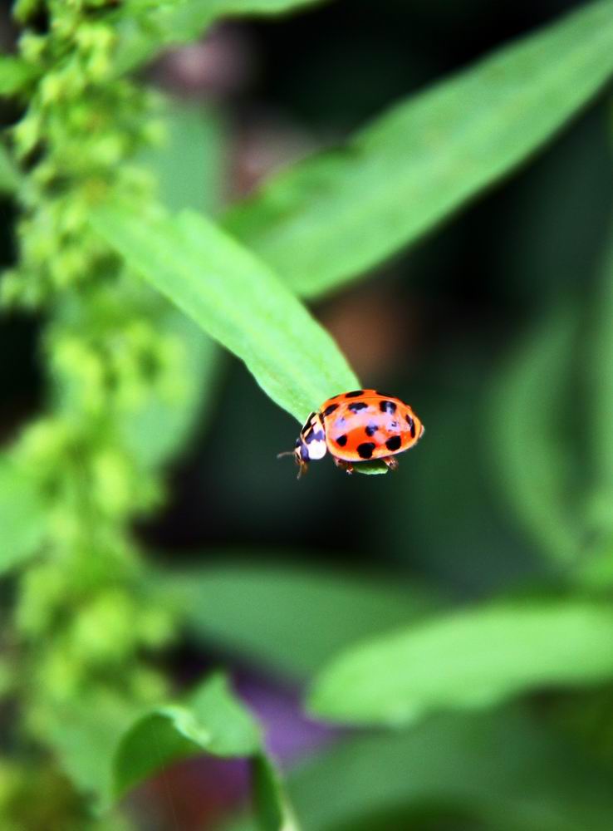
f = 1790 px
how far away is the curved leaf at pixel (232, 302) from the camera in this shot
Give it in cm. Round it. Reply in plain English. The curved leaf at pixel (232, 302) sits 10cm from the camera.
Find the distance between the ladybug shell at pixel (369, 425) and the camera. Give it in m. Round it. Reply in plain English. The ladybug shell at pixel (369, 425) appears at a camera distance of 0.10m.
